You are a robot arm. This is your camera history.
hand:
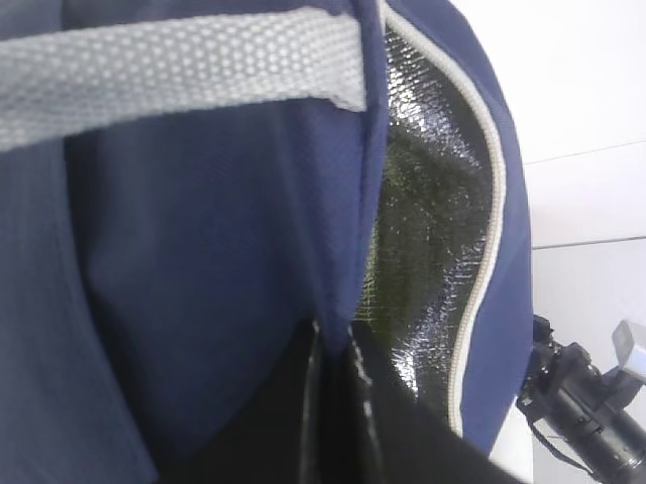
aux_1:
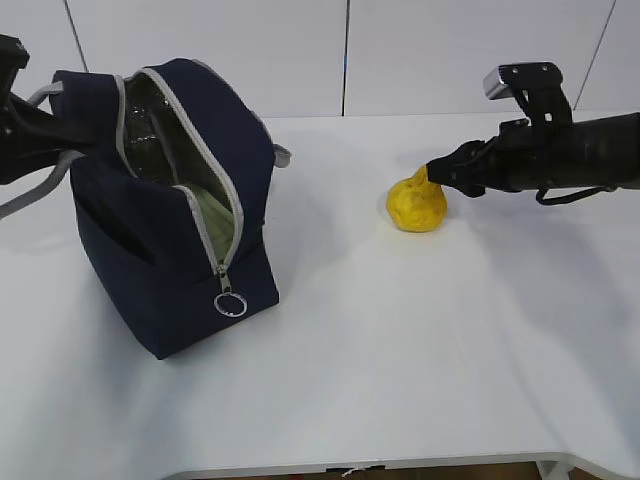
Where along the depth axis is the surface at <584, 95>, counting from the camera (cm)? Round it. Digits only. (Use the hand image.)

75

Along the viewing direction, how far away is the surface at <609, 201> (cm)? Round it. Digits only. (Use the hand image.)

94

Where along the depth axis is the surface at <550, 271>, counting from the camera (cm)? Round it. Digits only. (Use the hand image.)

103

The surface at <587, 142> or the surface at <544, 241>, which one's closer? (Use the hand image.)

surface at <587, 142>

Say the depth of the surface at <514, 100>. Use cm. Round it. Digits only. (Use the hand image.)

79

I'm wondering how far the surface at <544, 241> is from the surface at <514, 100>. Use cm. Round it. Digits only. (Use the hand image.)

43

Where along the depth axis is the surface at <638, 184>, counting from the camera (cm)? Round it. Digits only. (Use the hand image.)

88

